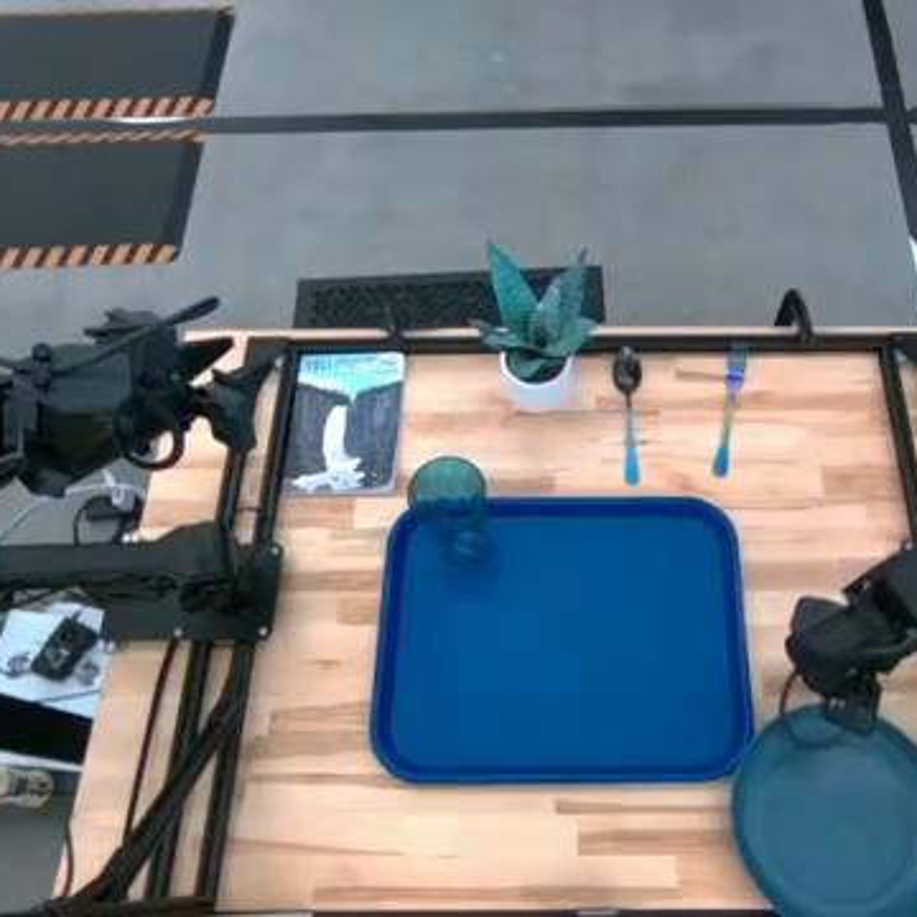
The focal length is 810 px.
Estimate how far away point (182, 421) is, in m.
0.716
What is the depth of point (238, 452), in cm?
70.1
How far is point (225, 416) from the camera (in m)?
0.679
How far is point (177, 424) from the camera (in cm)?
71.2
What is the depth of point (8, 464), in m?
0.598
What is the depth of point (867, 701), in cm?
84.3
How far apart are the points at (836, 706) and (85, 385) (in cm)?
74.3
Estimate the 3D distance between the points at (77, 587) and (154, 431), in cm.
27.7
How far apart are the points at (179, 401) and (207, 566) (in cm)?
26.5
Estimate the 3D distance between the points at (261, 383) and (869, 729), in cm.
69.3
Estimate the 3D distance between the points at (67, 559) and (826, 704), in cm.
80.1
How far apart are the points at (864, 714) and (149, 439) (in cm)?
73.3
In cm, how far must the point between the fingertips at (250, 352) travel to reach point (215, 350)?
3.3
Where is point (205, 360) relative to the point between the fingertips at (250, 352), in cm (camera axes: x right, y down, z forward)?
-4.1, 0.8, -0.9
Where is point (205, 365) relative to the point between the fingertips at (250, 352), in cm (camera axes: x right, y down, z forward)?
-4.2, 1.3, -0.6
